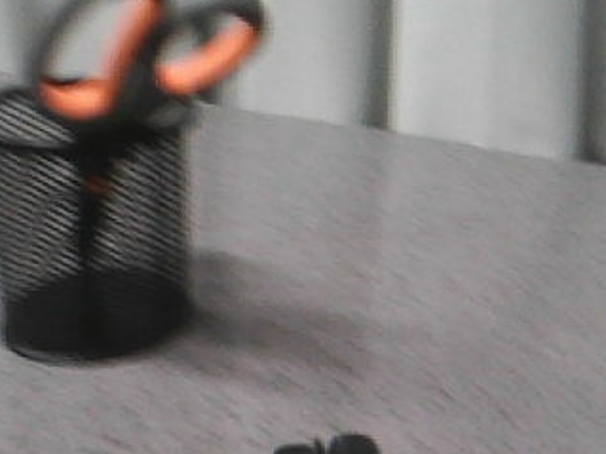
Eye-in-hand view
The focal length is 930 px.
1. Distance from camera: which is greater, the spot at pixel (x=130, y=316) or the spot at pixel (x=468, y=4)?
the spot at pixel (x=468, y=4)
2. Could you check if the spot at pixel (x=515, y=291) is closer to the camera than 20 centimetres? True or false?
false
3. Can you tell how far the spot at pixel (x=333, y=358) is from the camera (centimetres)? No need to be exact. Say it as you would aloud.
thirty-nine centimetres
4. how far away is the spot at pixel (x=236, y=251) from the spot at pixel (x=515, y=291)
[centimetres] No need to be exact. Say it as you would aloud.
fourteen centimetres
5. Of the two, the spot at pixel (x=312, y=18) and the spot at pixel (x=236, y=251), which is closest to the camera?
the spot at pixel (x=236, y=251)
